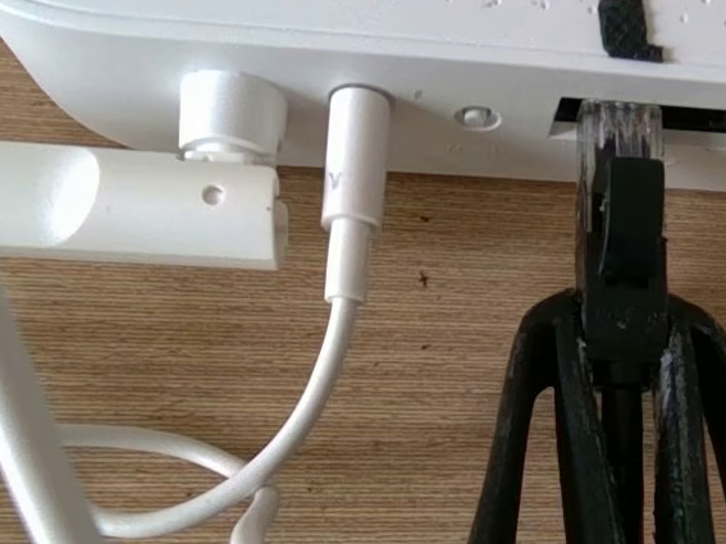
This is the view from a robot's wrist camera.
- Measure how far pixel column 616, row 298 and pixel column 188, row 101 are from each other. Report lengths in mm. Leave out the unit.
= 65
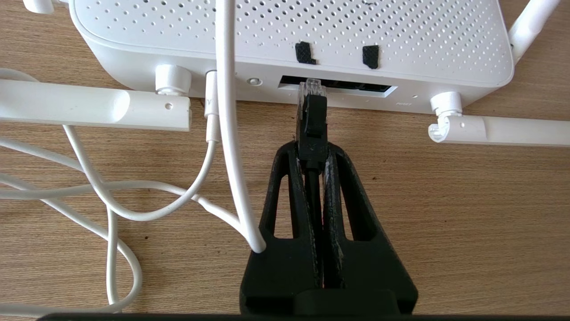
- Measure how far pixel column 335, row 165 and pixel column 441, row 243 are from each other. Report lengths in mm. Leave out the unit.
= 93
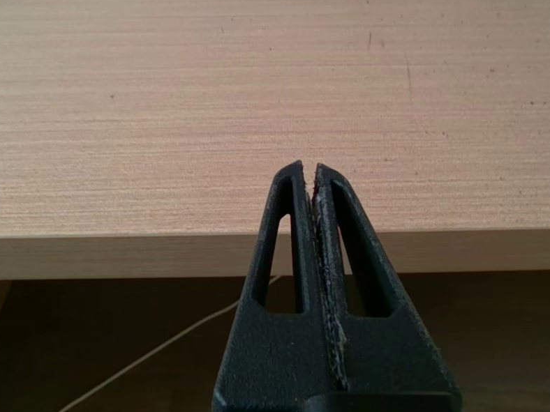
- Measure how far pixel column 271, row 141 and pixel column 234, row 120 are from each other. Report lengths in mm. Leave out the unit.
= 28
